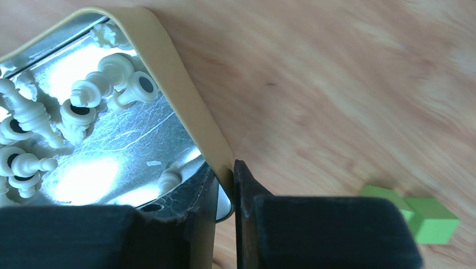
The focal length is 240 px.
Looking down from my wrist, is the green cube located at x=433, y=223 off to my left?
Nope.
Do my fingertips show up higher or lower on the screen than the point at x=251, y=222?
Higher.
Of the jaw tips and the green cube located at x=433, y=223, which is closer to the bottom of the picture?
The green cube located at x=433, y=223.
